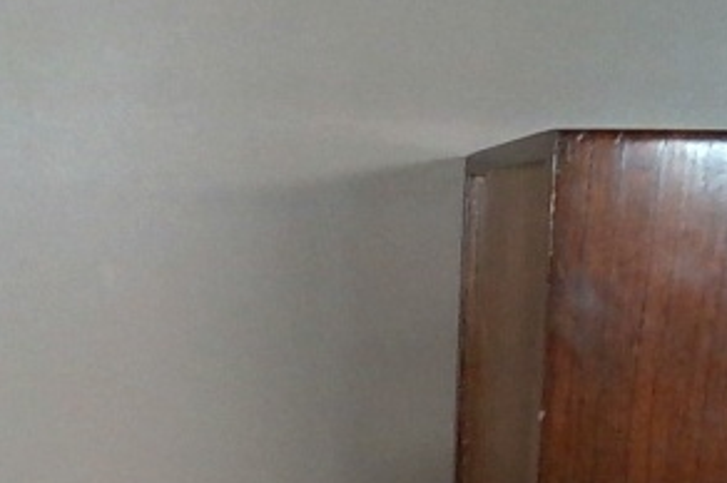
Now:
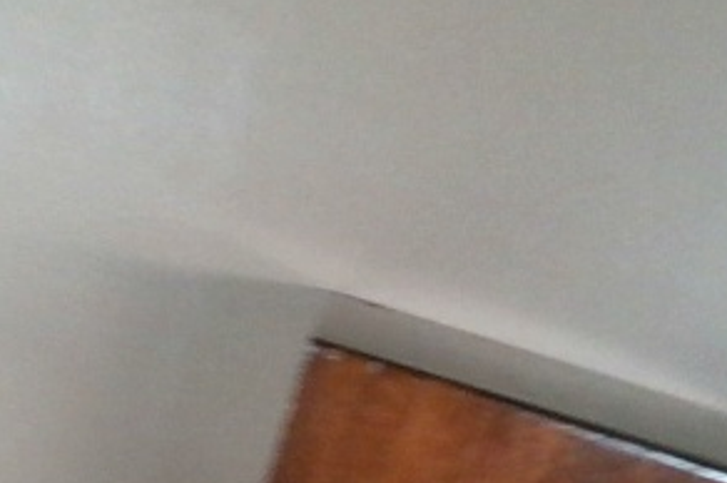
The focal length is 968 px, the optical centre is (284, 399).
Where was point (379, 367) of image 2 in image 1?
[624, 136]
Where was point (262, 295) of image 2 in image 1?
[403, 180]
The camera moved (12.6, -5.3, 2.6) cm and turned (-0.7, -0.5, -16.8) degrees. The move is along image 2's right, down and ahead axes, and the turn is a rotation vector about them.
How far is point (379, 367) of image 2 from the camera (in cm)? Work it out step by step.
Match in image 1: (624, 136)
Lens distortion: small
Corrected for the turn = (624, 136) rotated by (0.7, 0.5, 16.8) degrees = (698, 234)
Shift in x = 698 - 379 = 319 px
Pixels from centre = 698 - 284 = 414 px
Depth = (focal length * move right - pixels from centre * move ahead) / shift = (968 * 12.6 - 414 * 2.6) / 319 = (12196.8 - 1076.4) / 319 = 11120.4 / 319 = 34.9 cm
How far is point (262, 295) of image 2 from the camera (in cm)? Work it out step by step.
Match in image 1: (403, 180)
Lens distortion: small
Corrected for the turn = (403, 180) rotated by (0.7, 0.5, 16.8) degrees = (472, 213)
Shift in x = 472 - 262 = 210 px
Pixels from centre = 472 - 284 = 188 px
Depth = (focal length * move right - pixels from centre * move ahead) / shift = (968 * 12.6 - 188 * 2.6) / 210 = (12196.8 - 488.8) / 210 = 11708 / 210 = 55.8 cm
